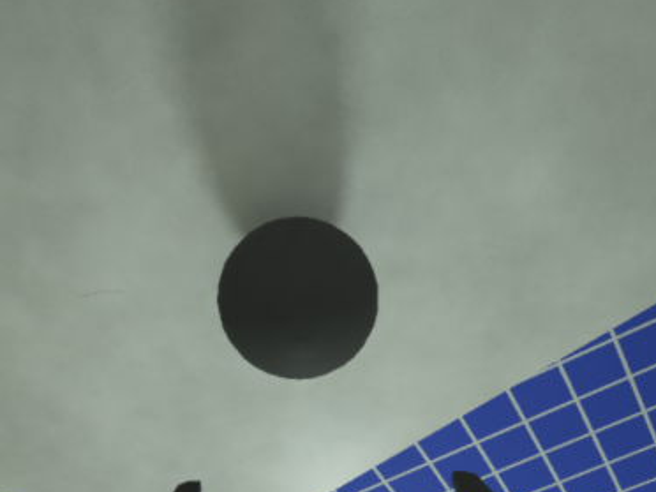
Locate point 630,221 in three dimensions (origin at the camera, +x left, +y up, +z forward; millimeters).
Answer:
(-121, 10, 197)

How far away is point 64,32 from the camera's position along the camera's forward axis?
0.141 metres

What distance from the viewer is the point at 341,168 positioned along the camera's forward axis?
17.3cm

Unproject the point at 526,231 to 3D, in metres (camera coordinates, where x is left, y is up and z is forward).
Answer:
(-0.079, 0.006, 0.194)

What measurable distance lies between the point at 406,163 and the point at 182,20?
0.094 metres

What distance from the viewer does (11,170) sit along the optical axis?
0.158 m

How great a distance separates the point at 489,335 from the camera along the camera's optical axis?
215 mm

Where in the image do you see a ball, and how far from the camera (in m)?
[297, 298], 0.133 m

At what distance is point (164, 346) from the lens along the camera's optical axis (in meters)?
0.199

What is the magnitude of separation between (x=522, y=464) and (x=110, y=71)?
0.271 m

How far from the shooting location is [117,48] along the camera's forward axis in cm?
14.5

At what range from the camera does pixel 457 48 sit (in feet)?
0.523

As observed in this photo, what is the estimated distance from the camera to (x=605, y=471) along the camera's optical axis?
26.3 centimetres
